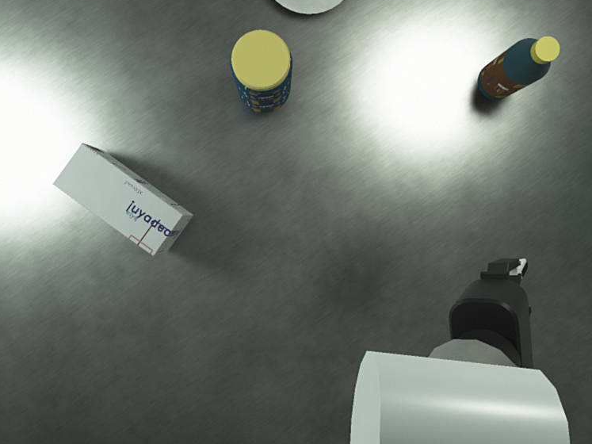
[request] Need depth of the surface at (x=444, y=356) from the camera. Tell me briefly.
[reply] About 15.1 in.
[request] From the camera, how far is the jar at pixel (x=261, y=70)? Answer in a sentence.
[reply] The camera is 26.7 in from the jar at pixel (x=261, y=70).
[request] Camera-wise, the surface at (x=486, y=315) or the box at pixel (x=123, y=199), which is closer? Answer in a sentence.
[reply] That would be the surface at (x=486, y=315).
[request] How much deeper does the surface at (x=155, y=161) sit in the image than the surface at (x=528, y=423)? Answer in a sentence.
[reply] The surface at (x=155, y=161) is 20.1 in farther back.
[request] Who's farther from the camera here, the surface at (x=311, y=204) or the bottle at pixel (x=517, y=67)? Answer in a sentence.
[reply] The surface at (x=311, y=204) lies farther out.
